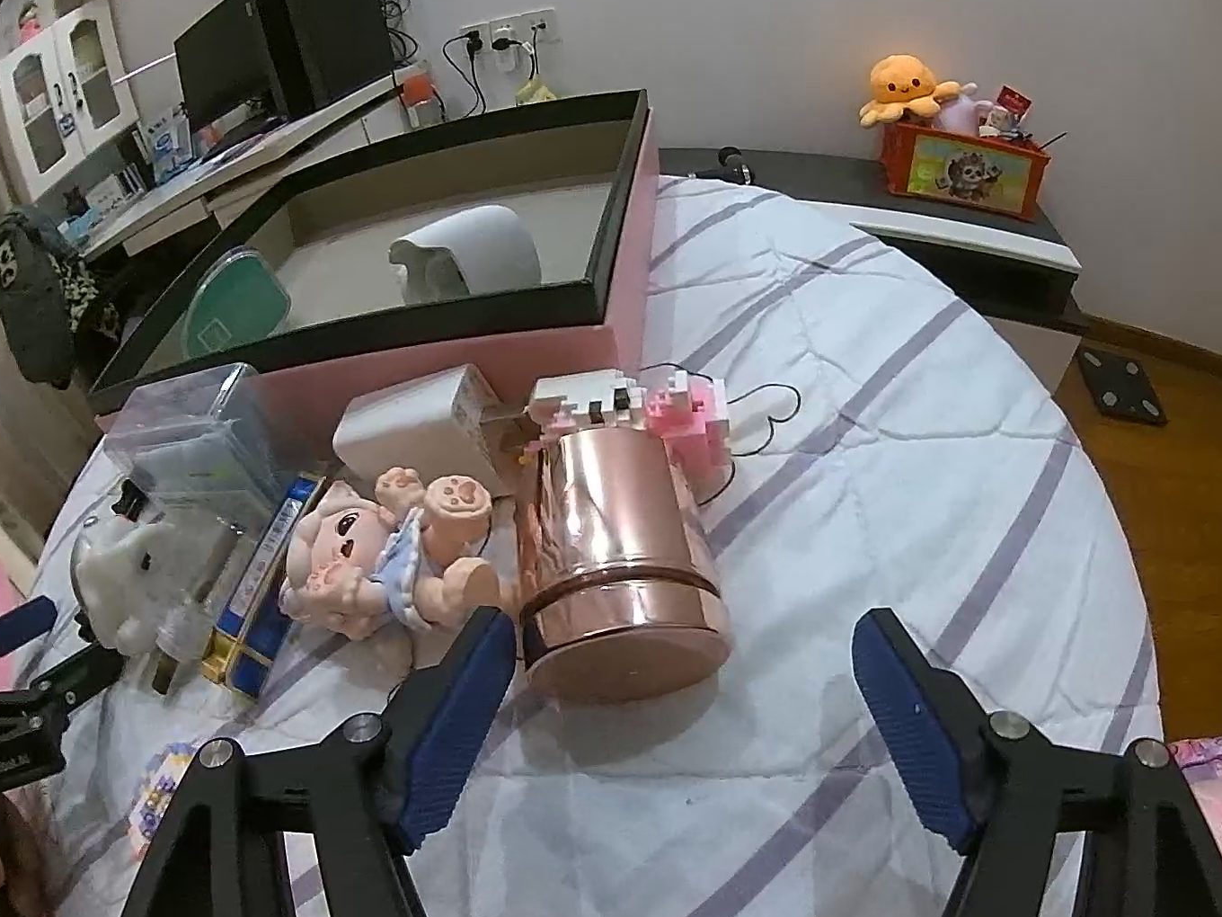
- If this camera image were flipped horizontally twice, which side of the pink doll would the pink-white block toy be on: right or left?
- right
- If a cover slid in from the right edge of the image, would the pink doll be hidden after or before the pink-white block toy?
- after
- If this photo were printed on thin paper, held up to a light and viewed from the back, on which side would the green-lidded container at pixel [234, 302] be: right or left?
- right
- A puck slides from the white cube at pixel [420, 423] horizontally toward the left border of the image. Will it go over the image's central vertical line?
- no
